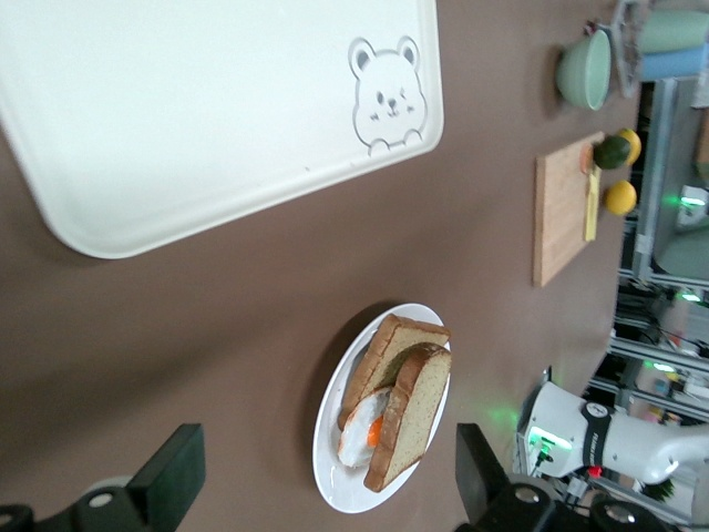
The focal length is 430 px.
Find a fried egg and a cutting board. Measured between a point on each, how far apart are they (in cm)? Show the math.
Fried egg: pixel (358, 440), depth ~ 42.5 cm
Cutting board: pixel (562, 183), depth ~ 79.0 cm
Difference across the image ~ 50.1 cm
Depth difference = 79.0 - 42.5 = 36.5 cm
Total distance = sqrt(difference across the image**2 + depth difference**2) = sqrt(50.1**2 + 36.5**2) = 62.0 cm
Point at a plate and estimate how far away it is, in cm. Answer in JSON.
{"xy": [340, 484], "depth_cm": 43.1}
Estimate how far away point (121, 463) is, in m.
0.283
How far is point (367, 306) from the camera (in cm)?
45.0
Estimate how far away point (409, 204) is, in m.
0.475
